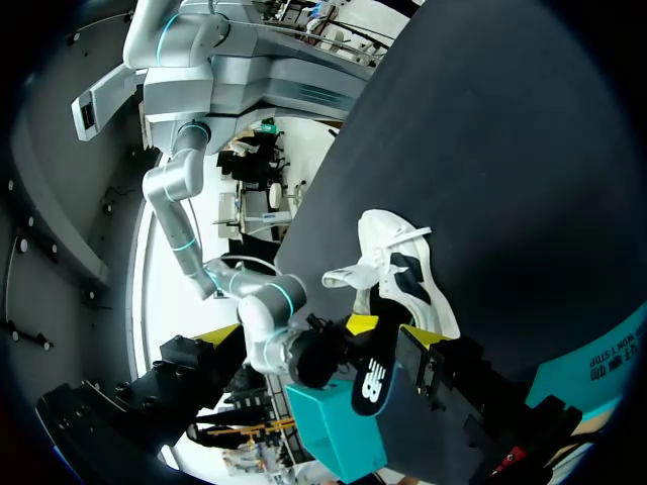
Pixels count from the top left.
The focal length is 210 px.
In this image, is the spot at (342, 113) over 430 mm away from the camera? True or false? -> True.
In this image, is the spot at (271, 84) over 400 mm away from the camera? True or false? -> True.
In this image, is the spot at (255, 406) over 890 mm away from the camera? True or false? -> True.
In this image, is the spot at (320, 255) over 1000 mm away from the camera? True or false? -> False.
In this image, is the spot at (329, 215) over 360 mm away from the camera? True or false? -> True.
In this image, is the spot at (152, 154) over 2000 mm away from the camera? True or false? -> True.
